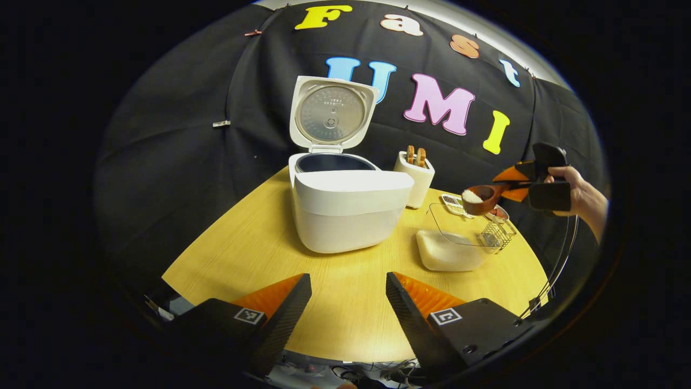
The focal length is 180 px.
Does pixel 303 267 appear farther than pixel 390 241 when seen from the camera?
No

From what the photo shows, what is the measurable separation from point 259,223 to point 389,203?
326mm

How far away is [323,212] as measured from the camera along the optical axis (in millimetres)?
264

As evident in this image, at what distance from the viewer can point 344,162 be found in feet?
1.58

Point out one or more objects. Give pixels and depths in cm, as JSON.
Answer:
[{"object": "round wooden table", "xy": [345, 302], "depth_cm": 25.4}]

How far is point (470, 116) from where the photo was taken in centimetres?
60.1

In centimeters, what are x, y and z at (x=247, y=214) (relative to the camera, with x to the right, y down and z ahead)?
(-27.7, 5.2, 42.5)

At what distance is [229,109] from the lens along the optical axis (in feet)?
1.98

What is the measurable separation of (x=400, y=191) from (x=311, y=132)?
0.32 meters

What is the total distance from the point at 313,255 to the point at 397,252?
0.643 ft

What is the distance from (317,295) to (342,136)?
1.538 feet

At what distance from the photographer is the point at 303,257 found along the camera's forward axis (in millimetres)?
338

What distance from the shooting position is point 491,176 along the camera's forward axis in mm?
734

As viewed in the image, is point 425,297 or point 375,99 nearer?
point 425,297

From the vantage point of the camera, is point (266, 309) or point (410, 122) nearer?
point (266, 309)

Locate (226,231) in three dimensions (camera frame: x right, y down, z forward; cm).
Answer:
(-30.1, 9.4, 34.9)

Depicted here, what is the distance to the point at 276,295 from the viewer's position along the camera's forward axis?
9.9 centimetres

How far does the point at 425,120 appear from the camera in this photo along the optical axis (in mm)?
664
